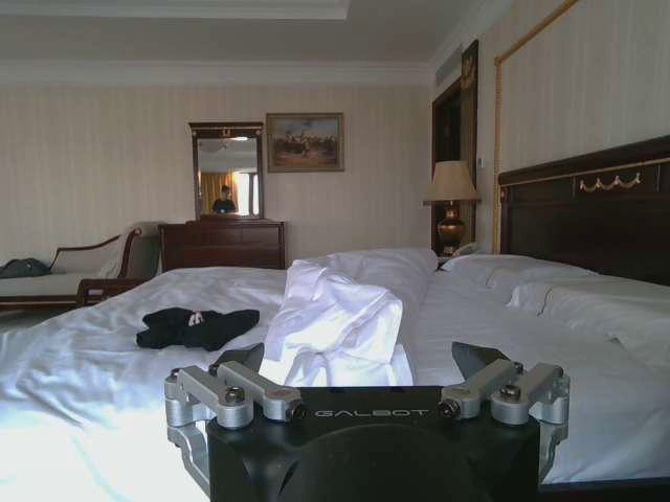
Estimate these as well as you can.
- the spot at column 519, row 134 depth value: 254.0 centimetres
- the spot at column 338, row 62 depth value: 421.8 centimetres
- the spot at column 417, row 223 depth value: 444.0 centimetres
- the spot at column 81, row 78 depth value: 409.1 centimetres
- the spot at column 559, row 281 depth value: 149.6 centimetres
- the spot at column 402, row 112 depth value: 432.0 centimetres
